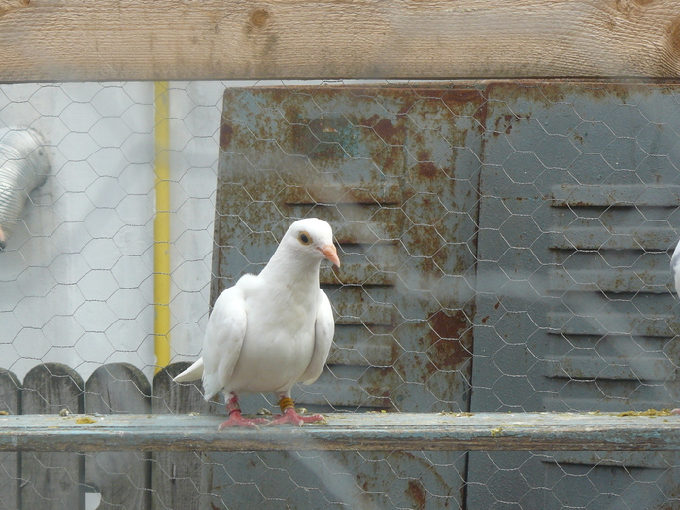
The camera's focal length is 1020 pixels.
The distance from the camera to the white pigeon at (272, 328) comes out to 1.2 m.
